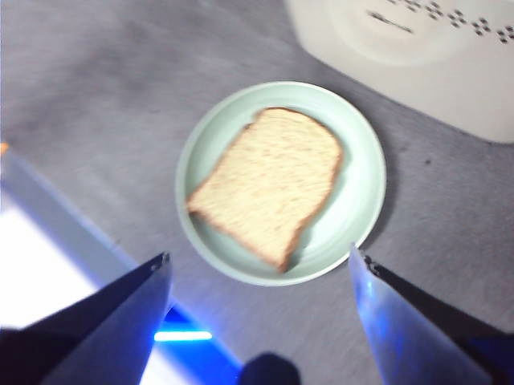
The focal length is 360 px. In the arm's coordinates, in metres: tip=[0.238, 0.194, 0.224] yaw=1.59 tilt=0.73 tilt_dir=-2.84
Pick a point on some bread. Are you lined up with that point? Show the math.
Bread: pixel (269, 184)
Going straight down, the gripper lands at: (317, 292)
Gap right in the image ≈ -0.039 m
Gap up in the image ≈ 0.100 m
Image right, in the arm's axes = (cos(yaw), sin(yaw)) = (cos(1.59), sin(1.59)) = (-0.019, 1.000)
Image up, in the arm's axes = (-sin(yaw), cos(yaw)) = (-1.000, -0.019)
Move = gap right * image right + gap up * image up = -0.039 * (-0.019, 1.000) + 0.100 * (-1.000, -0.019) = (-0.099, -0.041) m
Target = tip + move = (0.238, 0.194) + (-0.099, -0.041) = (0.139, 0.153) m
Length of the move = sqrt((-0.099)^2 + (-0.041)^2) = 0.107 m
Lined up (within 0.02 m)? 0.107 >= 0.02, so no
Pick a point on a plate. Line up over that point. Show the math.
Plate: pixel (361, 180)
Going straight down, the gripper lands at: (317, 292)
Gap right in the image ≈ 0.046 m
Gap up in the image ≈ 0.099 m
Image right, in the arm's axes = (cos(yaw), sin(yaw)) = (cos(1.59), sin(1.59)) = (-0.019, 1.000)
Image up, in the arm's axes = (-sin(yaw), cos(yaw)) = (-1.000, -0.019)
Move = gap right * image right + gap up * image up = 0.046 * (-0.019, 1.000) + 0.099 * (-1.000, -0.019) = (-0.100, 0.044) m
Target = tip + move = (0.238, 0.194) + (-0.100, 0.044) = (0.138, 0.238) m
Length of the move = sqrt((-0.100)^2 + 0.044^2) = 0.109 m
Lined up already (within 0.02 m)? 0.109 >= 0.02, so no
